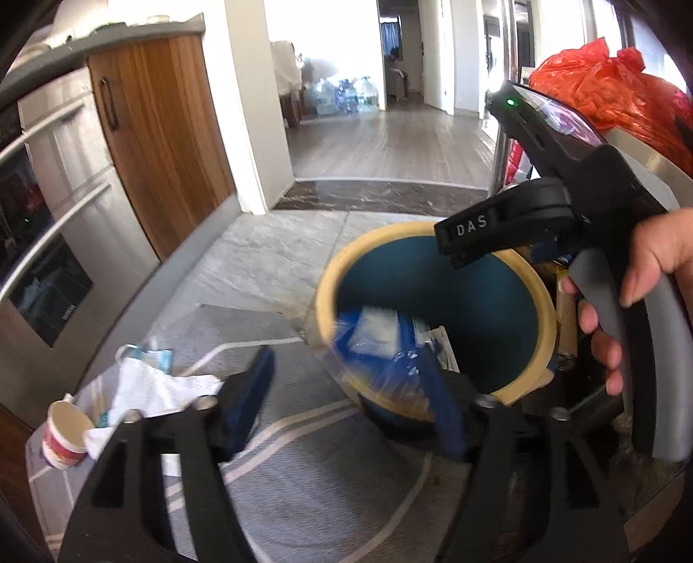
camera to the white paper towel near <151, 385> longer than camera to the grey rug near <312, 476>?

Yes

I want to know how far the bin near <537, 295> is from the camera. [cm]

Looks like 23.9 cm.

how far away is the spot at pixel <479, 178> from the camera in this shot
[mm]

The depth is 1062 mm.

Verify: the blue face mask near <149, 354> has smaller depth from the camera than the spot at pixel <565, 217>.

No

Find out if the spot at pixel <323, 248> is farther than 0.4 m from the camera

Yes

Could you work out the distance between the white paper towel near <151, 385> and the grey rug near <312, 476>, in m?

My estimate is 0.195 m.

